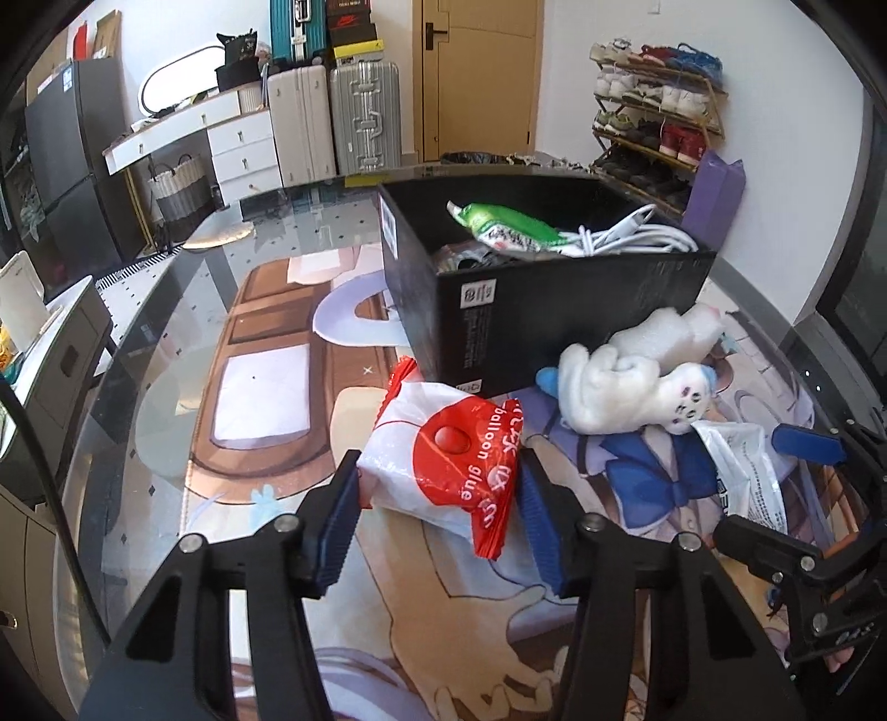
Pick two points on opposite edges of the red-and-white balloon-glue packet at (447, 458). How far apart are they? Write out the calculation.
True size ≈ 5.0 cm
Edge pixels: (374, 429), (514, 485)
Size in pixels = √((514 − 374)² + (485 − 429)²) = 151 px
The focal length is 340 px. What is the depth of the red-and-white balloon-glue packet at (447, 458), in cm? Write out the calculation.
Distance from the camera = focal length × true size / size in pixels = 340 × 5.0 / 151 = 11.3 cm
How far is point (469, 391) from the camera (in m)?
0.156
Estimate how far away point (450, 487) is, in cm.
9.9
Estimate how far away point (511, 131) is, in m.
2.063
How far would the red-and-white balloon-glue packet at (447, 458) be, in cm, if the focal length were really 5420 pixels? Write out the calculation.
Distance from the camera = focal length × true size / size in pixels = 5420 × 5.0 / 151 = 179.5 cm
